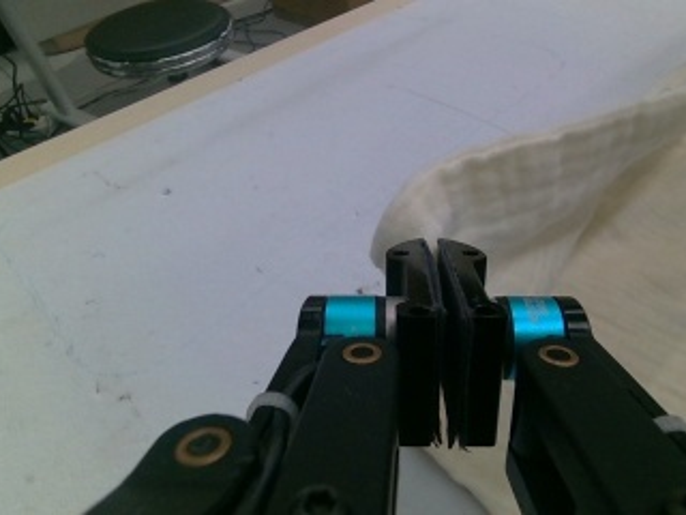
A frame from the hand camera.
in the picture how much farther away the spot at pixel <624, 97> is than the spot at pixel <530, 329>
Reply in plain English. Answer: The spot at pixel <624, 97> sits 0.251 m further back.
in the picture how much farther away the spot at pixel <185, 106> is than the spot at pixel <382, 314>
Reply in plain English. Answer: The spot at pixel <185, 106> sits 0.302 m further back.
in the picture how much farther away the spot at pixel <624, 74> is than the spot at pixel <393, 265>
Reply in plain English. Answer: The spot at pixel <624, 74> sits 0.249 m further back.
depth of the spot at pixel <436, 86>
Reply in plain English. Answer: It's 0.368 m away.
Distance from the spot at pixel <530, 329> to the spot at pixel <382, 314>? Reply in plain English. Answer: About 0.026 m apart.
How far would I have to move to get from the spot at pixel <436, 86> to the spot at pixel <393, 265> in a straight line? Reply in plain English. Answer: Around 0.305 m.
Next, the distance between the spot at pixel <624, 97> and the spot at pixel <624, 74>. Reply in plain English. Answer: Roughly 0.040 m in a straight line.
